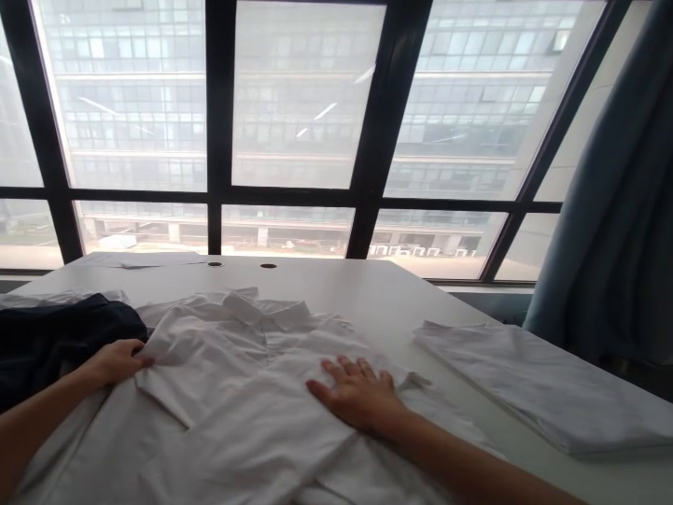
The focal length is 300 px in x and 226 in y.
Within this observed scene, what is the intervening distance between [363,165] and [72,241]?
1700mm

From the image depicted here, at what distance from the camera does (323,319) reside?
2.144 ft

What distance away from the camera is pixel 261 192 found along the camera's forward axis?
1536 mm

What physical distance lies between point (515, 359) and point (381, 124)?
1.466 m

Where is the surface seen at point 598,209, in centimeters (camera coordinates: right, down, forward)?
(121.7, -26.8, 196.2)

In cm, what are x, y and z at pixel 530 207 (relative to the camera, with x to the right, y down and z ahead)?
(102.3, -32.5, 211.6)

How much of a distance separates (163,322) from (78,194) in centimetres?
132.5

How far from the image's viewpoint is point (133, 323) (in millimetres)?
472

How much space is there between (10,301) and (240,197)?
1.181 m

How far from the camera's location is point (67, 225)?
4.275 ft

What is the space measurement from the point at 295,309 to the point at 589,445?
0.453 m

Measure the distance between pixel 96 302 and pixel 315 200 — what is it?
132.9 centimetres

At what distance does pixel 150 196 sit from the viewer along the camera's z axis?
4.654 ft

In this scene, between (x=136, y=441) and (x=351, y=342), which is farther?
(x=351, y=342)

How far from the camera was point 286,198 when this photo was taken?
1619 mm

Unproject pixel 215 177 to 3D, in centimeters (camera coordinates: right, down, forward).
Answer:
(-60.4, -50.7, 142.9)

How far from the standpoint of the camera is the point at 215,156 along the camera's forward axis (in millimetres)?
1397

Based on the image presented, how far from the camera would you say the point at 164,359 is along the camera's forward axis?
1.364 ft

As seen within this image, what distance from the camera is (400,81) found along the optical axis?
5.282 feet
